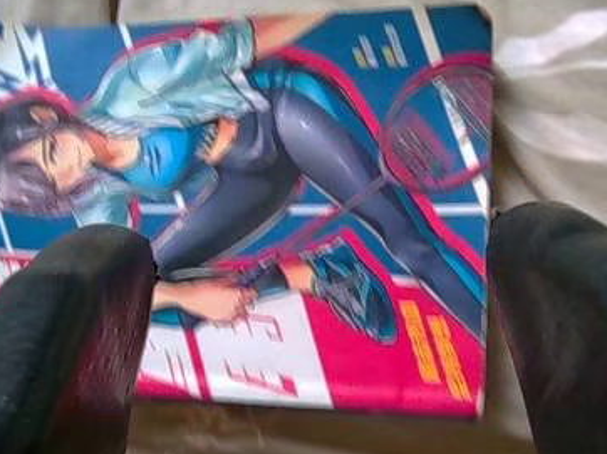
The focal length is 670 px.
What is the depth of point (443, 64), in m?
0.241
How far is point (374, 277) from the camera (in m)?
0.239
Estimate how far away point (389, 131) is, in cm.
24.4
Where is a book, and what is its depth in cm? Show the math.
Position in the image: (295, 158)
Opposite edges: (208, 400), (227, 19)
Apparent size = √((227 - 208)² + (400 - 19)²) = 381 px
Physical size ≈ 14.6 cm
Distance from the camera = focal length · physical size / apparent size = 670 · 14.6 / 381 = 25.7 cm
